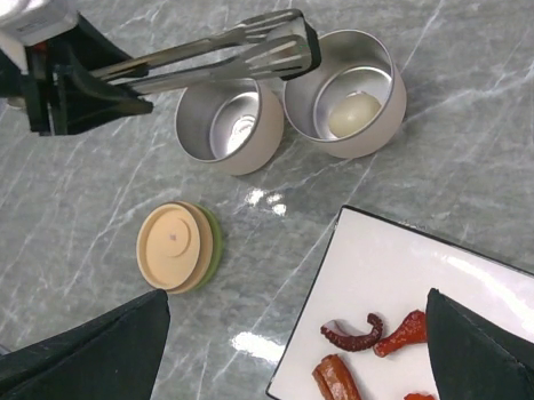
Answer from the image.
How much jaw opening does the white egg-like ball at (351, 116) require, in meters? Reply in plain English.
The width across the white egg-like ball at (351, 116) works out to 0.054 meters.
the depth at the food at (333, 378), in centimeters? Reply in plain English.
The estimated depth of the food at (333, 378) from the camera is 44.0 centimeters.
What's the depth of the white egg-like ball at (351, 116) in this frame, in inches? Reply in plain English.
Seen from the camera, the white egg-like ball at (351, 116) lies at a depth of 17.7 inches.
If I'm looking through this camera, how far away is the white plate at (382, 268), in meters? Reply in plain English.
The white plate at (382, 268) lies at roughly 0.445 meters from the camera.
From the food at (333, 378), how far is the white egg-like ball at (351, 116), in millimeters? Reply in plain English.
The actual distance between the food at (333, 378) and the white egg-like ball at (351, 116) is close to 261 millimeters.
